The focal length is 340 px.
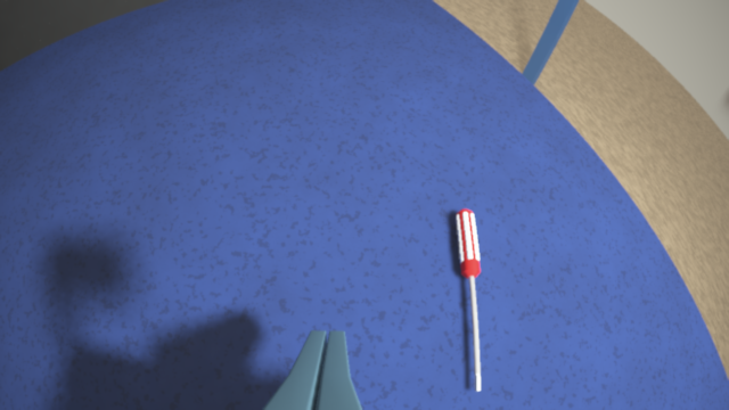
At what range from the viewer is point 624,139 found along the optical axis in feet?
4.784

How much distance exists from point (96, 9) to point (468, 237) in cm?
55.9

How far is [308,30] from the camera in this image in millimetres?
344

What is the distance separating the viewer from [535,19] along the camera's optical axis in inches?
85.72

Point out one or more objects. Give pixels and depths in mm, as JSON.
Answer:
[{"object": "screwdriver", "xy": [469, 273], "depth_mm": 196}]

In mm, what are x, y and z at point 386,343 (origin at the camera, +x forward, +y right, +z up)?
(177, 12, -77)

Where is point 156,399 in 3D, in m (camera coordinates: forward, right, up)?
(0.138, -0.114, -0.106)

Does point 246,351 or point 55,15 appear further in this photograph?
point 55,15

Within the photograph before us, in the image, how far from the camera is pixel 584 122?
4.760 feet

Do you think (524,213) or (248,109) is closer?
(524,213)

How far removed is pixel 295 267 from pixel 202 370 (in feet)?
0.270

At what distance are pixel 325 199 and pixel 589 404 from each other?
23.2cm

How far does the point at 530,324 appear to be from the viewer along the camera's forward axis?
0.192m

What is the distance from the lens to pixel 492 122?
29.4 cm

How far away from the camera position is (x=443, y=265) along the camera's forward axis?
0.208 metres

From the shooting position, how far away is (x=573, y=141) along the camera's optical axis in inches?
11.94

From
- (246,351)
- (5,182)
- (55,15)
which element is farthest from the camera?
(55,15)

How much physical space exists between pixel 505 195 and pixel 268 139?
188 millimetres
